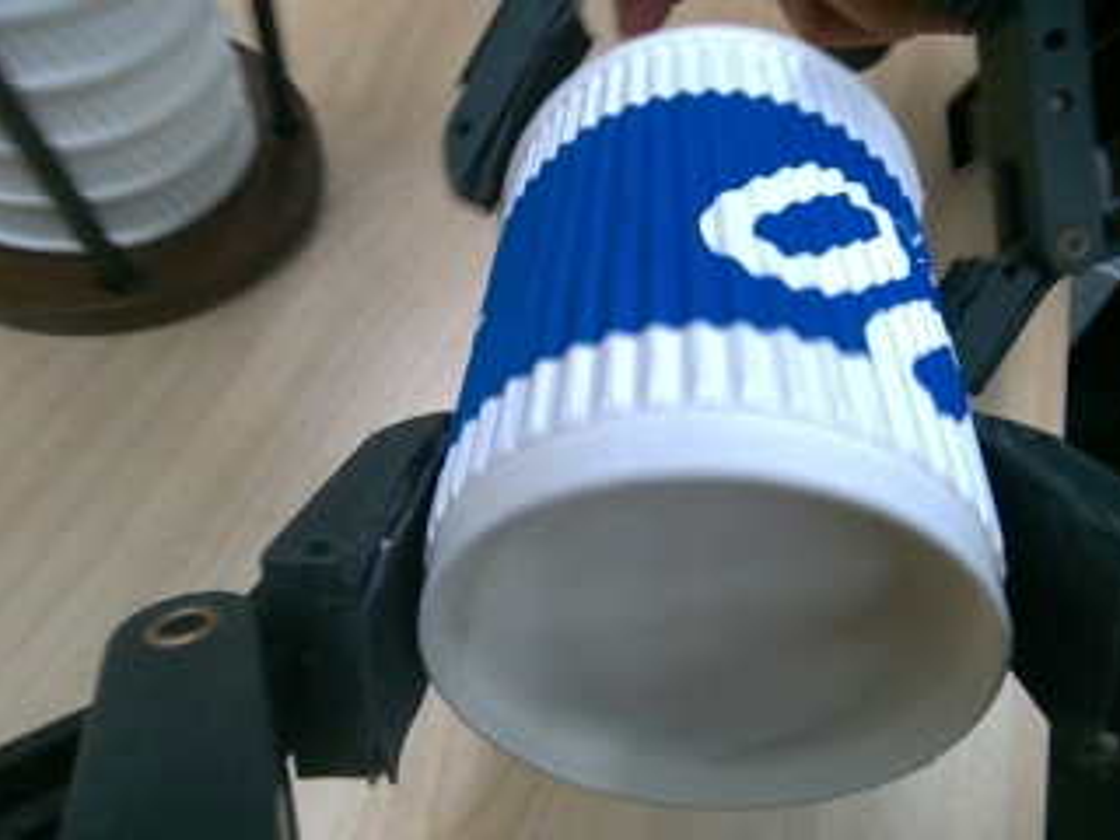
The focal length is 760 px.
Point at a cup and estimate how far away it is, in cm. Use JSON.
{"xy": [705, 351], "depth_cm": 6.3}
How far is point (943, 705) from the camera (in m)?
0.075
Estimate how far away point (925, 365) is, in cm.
7.1
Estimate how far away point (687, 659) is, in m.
0.076
